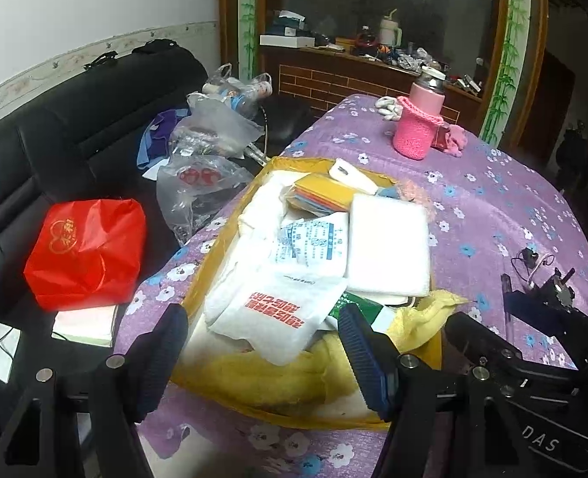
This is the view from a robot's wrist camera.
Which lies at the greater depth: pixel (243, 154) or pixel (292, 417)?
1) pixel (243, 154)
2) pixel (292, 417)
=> 1) pixel (243, 154)
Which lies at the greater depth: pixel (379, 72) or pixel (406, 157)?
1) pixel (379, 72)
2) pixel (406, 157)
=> 1) pixel (379, 72)
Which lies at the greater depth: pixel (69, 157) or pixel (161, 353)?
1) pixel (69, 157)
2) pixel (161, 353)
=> 1) pixel (69, 157)
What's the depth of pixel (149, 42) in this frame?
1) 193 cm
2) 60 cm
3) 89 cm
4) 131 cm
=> 3) 89 cm
